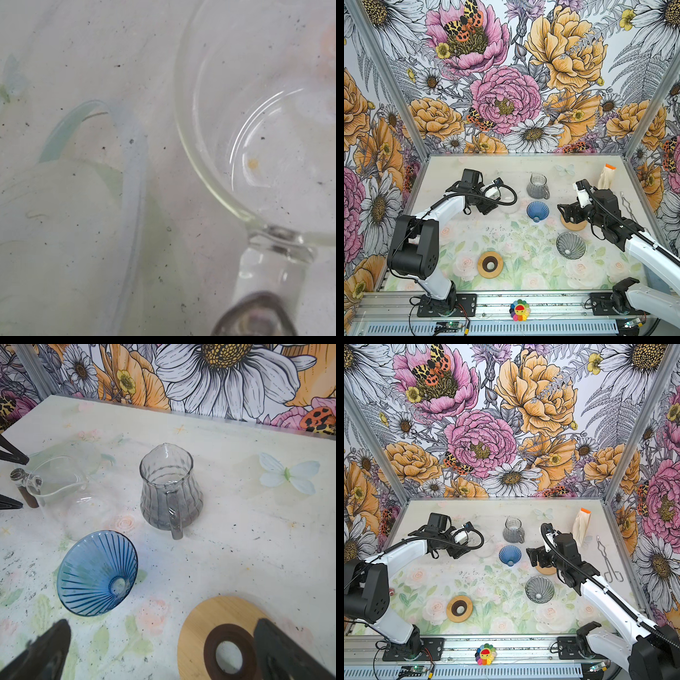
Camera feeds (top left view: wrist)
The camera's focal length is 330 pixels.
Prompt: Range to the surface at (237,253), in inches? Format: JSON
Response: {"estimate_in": 6.9}

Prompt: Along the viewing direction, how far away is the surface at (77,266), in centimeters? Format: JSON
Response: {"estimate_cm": 21.3}

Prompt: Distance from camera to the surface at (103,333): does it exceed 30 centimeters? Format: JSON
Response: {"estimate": false}

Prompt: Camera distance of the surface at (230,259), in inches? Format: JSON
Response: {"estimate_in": 7.0}

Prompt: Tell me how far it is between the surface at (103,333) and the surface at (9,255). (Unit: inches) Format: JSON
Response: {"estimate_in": 3.2}

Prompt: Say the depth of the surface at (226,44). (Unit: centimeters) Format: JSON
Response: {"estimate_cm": 20.5}

